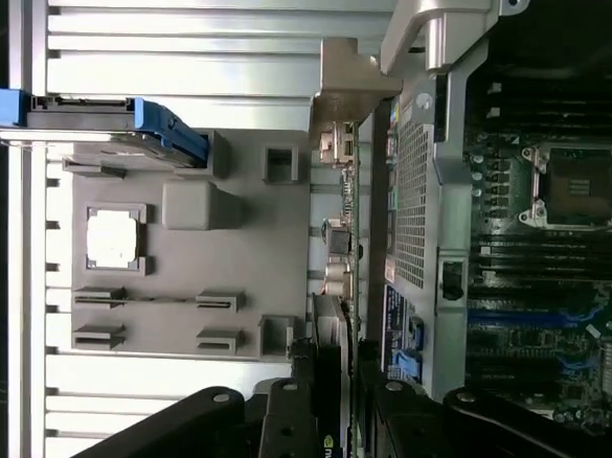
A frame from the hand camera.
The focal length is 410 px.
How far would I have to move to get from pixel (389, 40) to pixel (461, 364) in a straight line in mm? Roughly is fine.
Approx. 217 mm

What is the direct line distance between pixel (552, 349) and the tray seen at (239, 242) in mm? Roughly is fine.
Approx. 295 mm

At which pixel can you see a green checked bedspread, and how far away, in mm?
Not in frame

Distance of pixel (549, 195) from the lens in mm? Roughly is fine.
Approx. 352 mm

